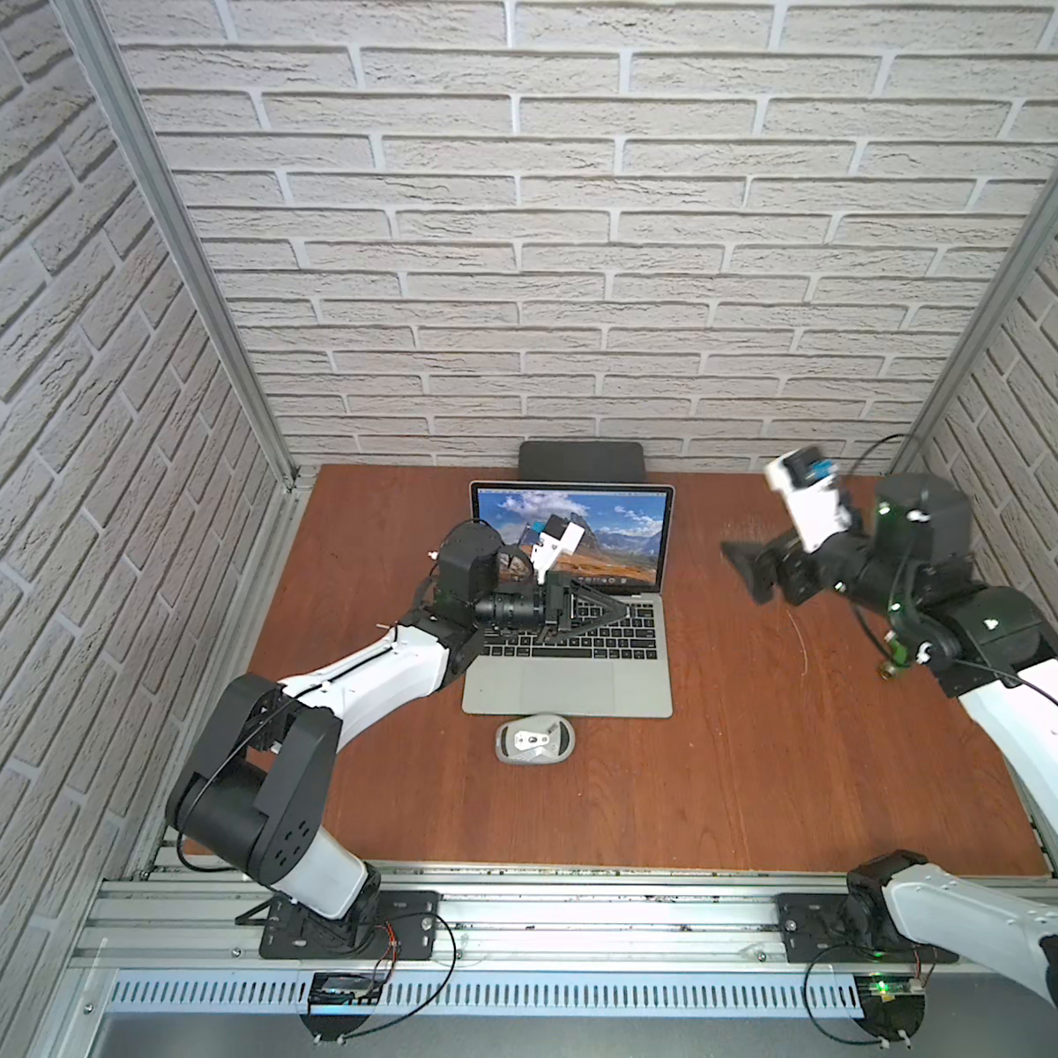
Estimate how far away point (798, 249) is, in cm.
93.0
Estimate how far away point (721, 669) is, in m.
0.977
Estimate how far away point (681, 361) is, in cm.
108.0
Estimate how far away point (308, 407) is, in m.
1.153
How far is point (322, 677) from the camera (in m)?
0.524
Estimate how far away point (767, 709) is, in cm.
93.6
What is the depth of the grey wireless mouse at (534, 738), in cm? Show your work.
Edges: (492, 738), (575, 738)
Physical span ≈ 11.2 cm
Apparent span = 575 - 492 = 83 px
Focal length ≈ 640 px
Distance from the camera = focal length × physical span / apparent span = 640 × 11.2 / 83 = 86.4 cm
